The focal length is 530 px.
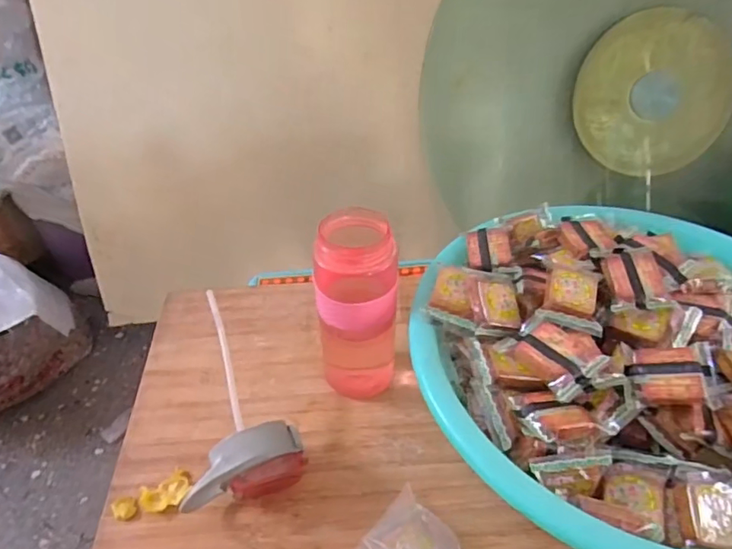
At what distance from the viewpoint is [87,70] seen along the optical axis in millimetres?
1072

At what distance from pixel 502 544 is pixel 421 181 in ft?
2.815

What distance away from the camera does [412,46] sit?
1.126 metres

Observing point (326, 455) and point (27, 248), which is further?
point (27, 248)

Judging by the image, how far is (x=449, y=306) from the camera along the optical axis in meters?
0.448

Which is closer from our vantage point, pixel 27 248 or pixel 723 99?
pixel 723 99

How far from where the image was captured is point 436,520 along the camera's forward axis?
436 mm

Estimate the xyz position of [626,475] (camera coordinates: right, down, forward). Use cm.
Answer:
(18.4, 14.2, 37.6)

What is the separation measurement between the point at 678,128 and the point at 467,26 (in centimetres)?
50.5

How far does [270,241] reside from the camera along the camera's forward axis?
47.05 inches

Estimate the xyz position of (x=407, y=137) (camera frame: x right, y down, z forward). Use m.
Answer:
(0.091, -0.301, 1.168)

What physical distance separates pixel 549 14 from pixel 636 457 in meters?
1.085

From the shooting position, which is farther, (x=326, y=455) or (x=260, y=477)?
(x=326, y=455)

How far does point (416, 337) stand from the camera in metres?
0.432

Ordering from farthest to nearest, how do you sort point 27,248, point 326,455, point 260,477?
point 27,248 → point 326,455 → point 260,477

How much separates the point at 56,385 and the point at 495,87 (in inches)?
44.03

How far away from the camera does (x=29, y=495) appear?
3.019 ft

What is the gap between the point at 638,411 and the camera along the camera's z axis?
393 mm

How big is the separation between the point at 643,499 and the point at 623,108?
1002mm

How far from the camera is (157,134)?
1.106m

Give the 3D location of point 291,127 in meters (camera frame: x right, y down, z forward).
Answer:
(-0.161, -0.320, 1.158)

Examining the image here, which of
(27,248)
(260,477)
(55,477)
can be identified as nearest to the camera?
(260,477)

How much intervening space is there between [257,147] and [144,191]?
0.254m
